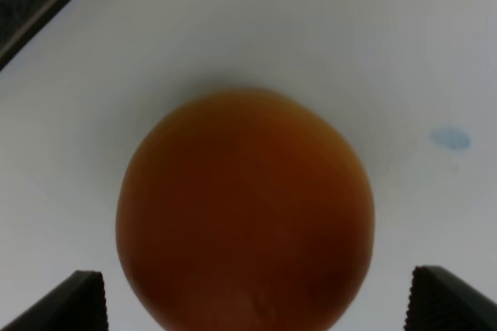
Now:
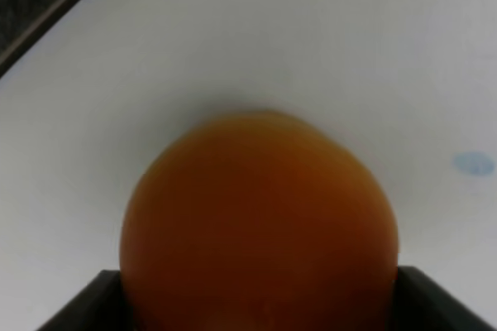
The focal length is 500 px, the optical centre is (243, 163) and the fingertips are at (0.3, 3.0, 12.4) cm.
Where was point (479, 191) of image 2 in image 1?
[456, 165]
